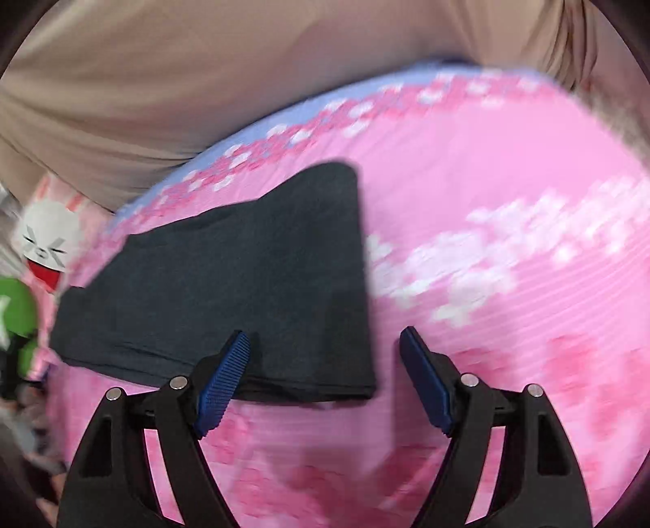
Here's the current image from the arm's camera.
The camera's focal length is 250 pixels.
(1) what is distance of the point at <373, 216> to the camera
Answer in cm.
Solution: Roughly 17.5 centimetres.
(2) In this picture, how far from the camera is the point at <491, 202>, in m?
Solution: Maybe 0.143 metres.
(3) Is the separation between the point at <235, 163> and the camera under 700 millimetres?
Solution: Yep.
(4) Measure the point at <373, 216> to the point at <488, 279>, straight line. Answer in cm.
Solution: Around 9.1 centimetres.
